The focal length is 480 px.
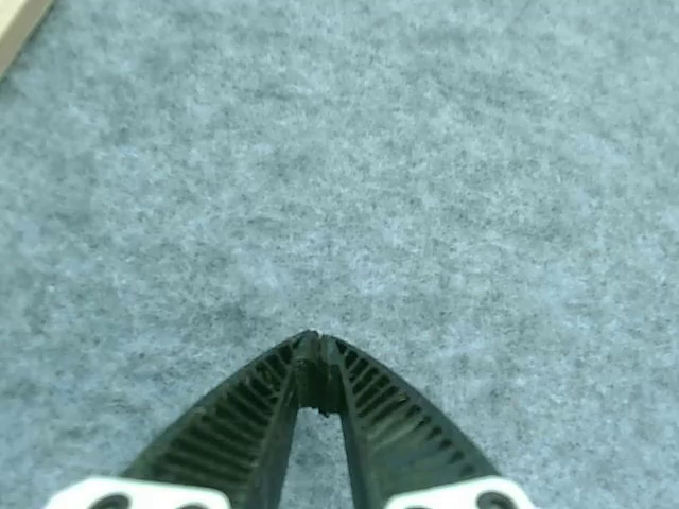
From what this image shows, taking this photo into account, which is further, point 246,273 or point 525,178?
point 525,178

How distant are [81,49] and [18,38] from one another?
15mm

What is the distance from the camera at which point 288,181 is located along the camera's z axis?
140 mm

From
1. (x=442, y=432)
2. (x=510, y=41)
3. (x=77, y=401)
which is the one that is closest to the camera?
(x=442, y=432)

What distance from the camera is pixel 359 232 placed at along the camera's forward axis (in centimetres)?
14.2

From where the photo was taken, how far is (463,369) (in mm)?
141

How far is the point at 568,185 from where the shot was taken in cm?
15.9

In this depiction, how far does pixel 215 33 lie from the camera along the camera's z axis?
0.14m

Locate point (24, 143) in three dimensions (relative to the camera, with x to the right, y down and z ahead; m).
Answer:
(-0.087, -0.030, 0.128)

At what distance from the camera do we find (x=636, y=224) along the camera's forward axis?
161 mm

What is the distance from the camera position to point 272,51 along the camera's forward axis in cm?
14.7

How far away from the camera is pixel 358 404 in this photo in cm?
9.8

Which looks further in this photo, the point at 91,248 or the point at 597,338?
the point at 597,338

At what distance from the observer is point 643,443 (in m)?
0.15

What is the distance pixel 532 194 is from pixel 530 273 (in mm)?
26

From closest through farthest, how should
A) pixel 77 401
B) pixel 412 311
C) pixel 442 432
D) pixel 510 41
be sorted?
1. pixel 442 432
2. pixel 77 401
3. pixel 412 311
4. pixel 510 41

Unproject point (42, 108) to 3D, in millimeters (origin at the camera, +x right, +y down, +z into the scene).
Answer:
(-84, -40, 130)

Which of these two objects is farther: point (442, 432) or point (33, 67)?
point (33, 67)

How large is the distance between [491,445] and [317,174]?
0.308ft

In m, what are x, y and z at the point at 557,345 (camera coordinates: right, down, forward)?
(0.063, 0.028, 0.148)

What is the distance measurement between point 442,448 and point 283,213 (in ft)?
0.26

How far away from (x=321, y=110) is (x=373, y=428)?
0.315 ft
